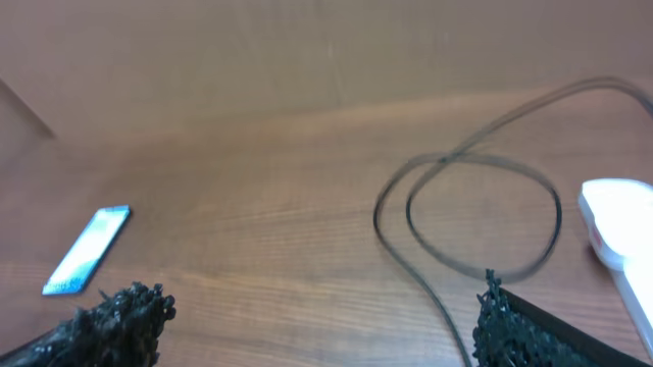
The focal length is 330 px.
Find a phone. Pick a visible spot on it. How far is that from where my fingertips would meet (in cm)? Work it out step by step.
Where the fingertips would meet: at (322, 303), depth ~ 9.5 cm
Phone: at (68, 279), depth ~ 48.9 cm
Ahead = object depth - fingertip depth = 48.9 - 9.5 = 39.4 cm
Right of the fingertips ~ -38.0 cm
Down from the fingertips ~ 11.2 cm
Total distance = sqrt(ahead**2 + right**2 + down**2) = sqrt(39.4**2 + (-38.0)**2 + 11.2**2) = 55.9 cm
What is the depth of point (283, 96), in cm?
67.2
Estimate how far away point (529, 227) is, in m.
0.374
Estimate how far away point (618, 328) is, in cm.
28.7
